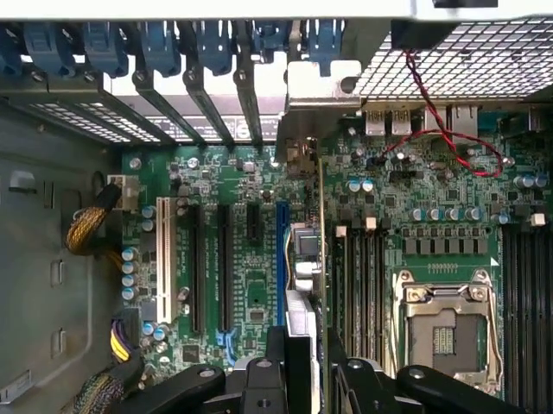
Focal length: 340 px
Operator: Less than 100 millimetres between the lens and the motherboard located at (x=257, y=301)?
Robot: No.
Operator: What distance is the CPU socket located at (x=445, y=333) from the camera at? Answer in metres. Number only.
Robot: 0.244
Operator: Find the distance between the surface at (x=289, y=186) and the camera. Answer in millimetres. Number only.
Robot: 245
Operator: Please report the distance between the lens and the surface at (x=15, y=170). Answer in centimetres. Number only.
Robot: 15.5
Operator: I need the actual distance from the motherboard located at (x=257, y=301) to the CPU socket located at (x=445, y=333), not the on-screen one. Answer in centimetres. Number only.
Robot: 13.8
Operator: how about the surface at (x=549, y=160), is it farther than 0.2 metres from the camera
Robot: Yes.
